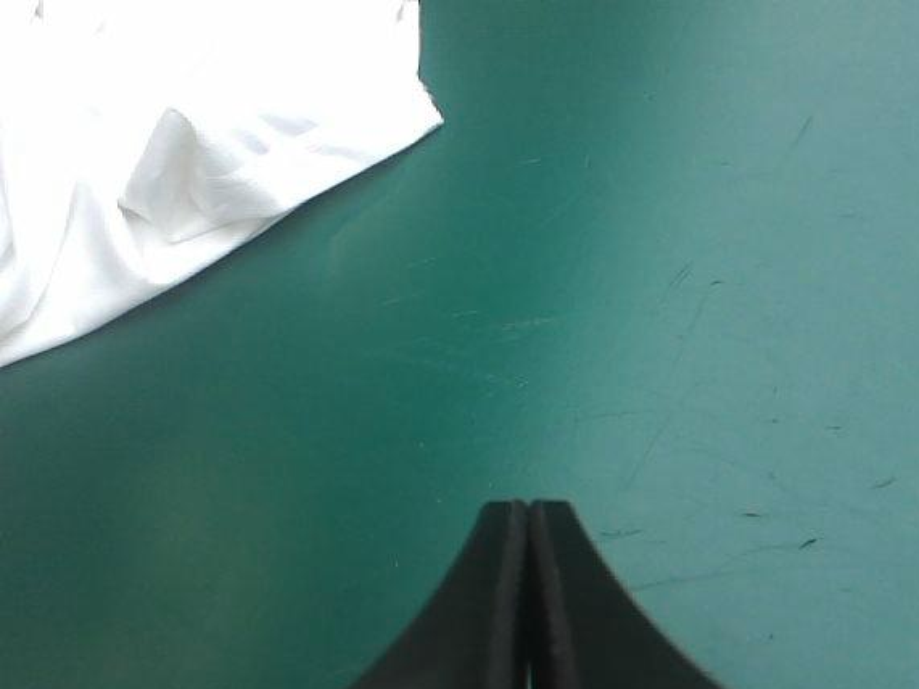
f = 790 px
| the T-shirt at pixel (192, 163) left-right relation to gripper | left |
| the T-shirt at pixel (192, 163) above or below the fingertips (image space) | above |
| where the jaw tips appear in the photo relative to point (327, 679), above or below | above |
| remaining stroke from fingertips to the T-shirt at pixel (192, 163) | 22.7 centimeters |
